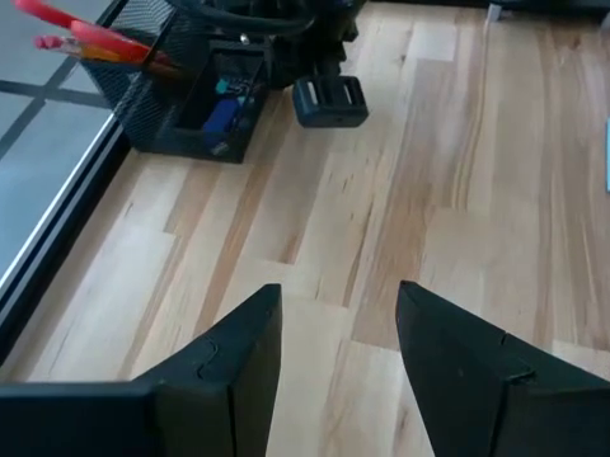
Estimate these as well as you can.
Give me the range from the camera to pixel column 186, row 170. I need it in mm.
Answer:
364 millimeters, roughly.
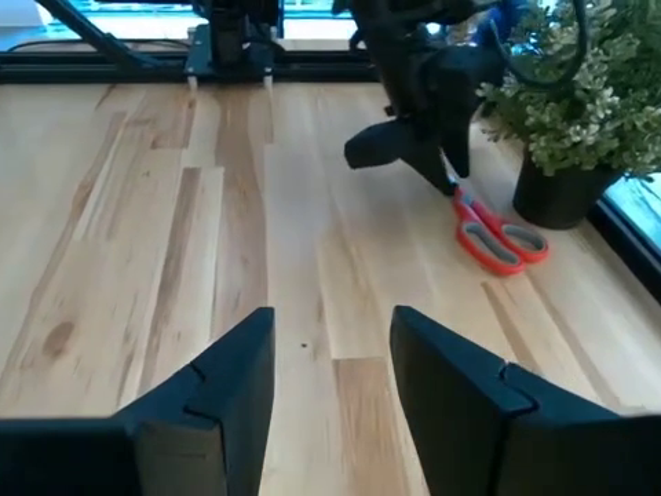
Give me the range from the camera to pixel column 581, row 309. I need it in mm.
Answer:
369 millimeters, roughly.
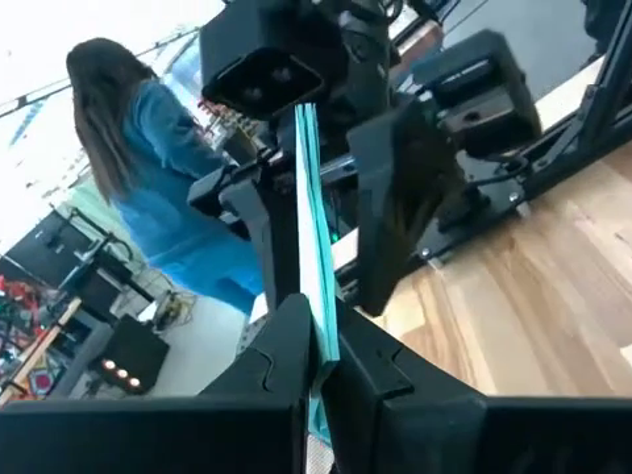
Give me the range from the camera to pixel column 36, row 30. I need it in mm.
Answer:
3658 millimeters, roughly.
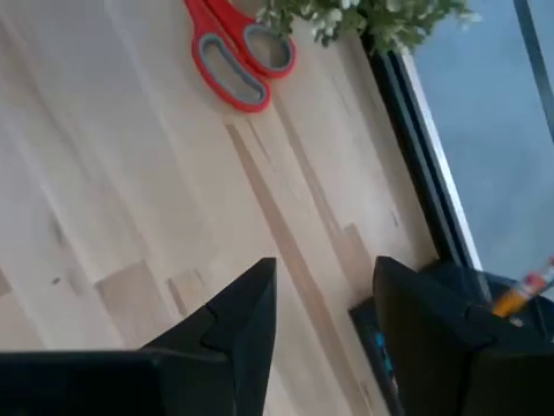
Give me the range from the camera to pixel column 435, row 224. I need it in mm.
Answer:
340 millimeters, roughly.
